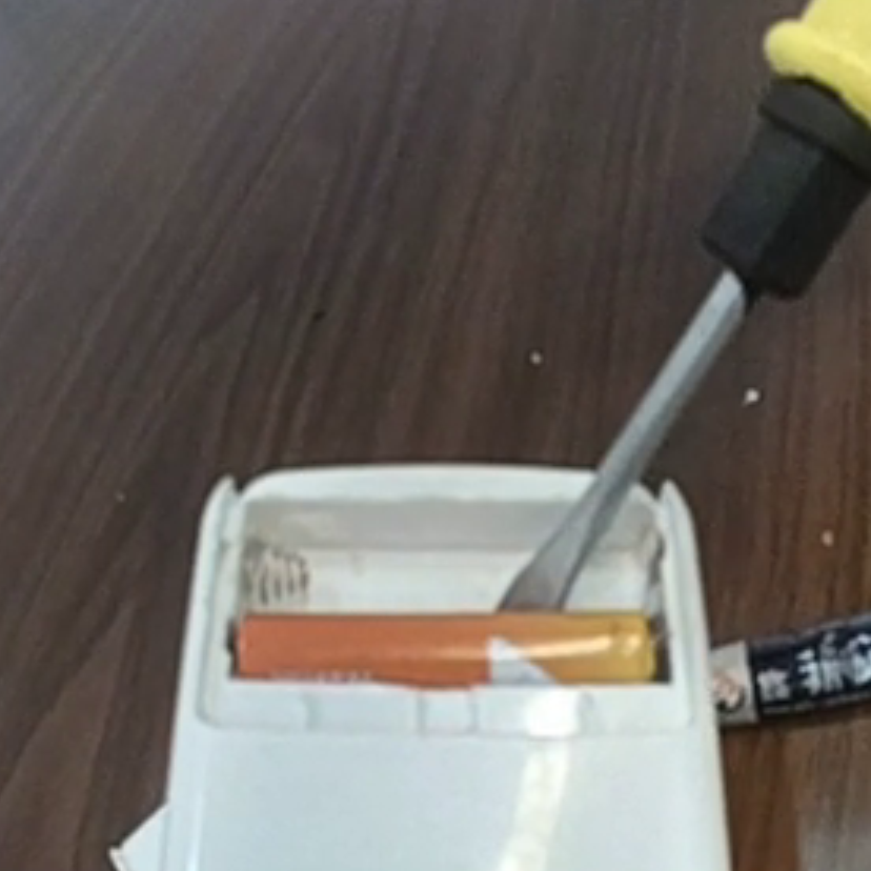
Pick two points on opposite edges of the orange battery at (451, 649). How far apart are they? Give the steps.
True size ≈ 4.3 cm
Endpoints: (237, 653), (654, 647)
Size in the image = sqrt((654 - 237)^2 + (653 - 647)^2) = 417 px
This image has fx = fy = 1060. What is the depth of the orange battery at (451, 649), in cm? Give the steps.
Depth = focal length * true size / size in the image = 1060 * 4.3 / 417 = 10.9 cm
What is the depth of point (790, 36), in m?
0.086
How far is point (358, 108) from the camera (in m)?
0.276
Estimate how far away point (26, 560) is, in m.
0.225
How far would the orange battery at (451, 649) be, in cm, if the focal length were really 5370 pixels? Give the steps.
Depth = focal length * true size / size in the image = 5370 * 4.3 / 417 = 55.4 cm
